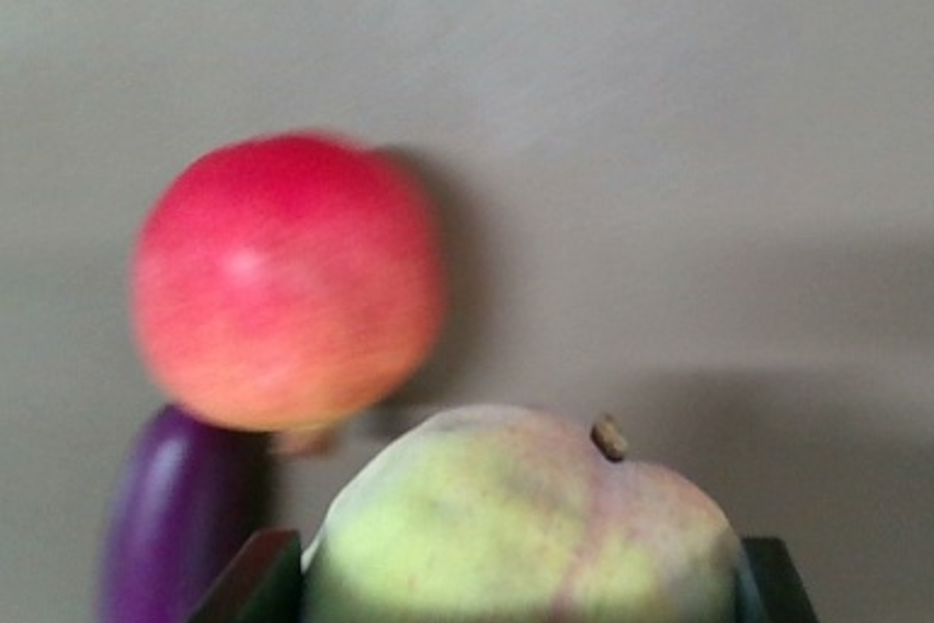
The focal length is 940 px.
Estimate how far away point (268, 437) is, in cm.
29.6
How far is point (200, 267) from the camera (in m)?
0.215
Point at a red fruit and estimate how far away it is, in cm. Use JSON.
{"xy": [287, 263], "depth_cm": 21.4}
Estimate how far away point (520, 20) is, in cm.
26.6
